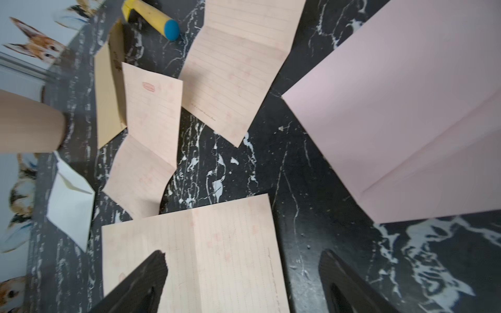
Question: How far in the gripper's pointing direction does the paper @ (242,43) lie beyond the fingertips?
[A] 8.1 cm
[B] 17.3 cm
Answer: B

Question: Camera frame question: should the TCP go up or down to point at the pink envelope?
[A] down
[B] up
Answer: B

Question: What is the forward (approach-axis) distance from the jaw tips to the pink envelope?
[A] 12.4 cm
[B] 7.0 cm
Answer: B

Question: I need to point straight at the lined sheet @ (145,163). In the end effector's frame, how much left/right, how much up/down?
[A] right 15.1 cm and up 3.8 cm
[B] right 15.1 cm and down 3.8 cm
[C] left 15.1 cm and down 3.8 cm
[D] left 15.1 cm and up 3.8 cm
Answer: C

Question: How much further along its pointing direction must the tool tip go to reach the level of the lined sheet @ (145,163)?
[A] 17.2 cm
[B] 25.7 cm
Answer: A

